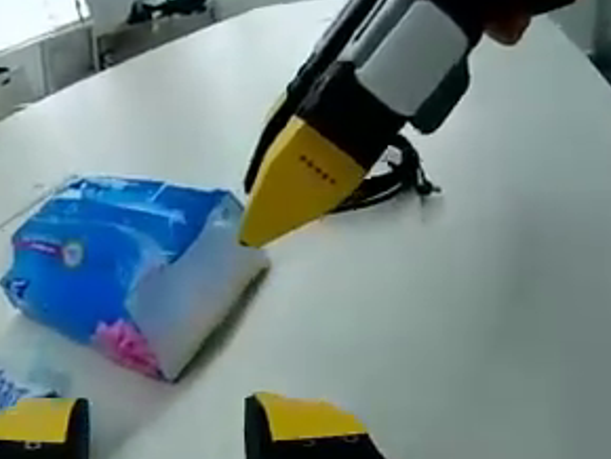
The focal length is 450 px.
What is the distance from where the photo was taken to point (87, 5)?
9.058 feet

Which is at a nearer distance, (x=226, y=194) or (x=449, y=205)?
(x=226, y=194)

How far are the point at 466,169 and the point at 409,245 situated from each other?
99mm

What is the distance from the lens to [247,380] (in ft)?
0.62

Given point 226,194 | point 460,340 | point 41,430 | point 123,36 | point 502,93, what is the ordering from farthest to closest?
1. point 123,36
2. point 502,93
3. point 226,194
4. point 460,340
5. point 41,430

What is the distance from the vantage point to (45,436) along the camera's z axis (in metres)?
0.08

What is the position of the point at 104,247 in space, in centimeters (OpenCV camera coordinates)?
(-9.8, 1.0, 20.4)

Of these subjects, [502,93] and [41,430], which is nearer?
[41,430]

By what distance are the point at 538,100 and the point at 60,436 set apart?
47.4cm

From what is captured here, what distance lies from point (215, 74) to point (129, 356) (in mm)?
646

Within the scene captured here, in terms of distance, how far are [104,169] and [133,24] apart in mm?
2472

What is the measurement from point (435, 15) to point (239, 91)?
53.4cm

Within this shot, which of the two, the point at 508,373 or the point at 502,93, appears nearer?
the point at 508,373

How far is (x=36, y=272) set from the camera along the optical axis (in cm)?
21.6

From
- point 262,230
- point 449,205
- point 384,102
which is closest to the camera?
point 384,102

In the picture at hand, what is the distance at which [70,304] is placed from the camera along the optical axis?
20.3 centimetres

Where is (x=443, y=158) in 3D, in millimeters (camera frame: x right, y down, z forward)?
(110, -51, 334)

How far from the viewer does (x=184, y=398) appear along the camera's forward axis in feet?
0.60

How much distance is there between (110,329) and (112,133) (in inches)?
17.34

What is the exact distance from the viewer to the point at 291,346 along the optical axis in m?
0.20

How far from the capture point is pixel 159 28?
7.548 ft

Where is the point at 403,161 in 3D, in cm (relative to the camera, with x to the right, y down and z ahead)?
(6.9, -4.5, 30.3)

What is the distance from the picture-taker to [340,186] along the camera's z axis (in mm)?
135
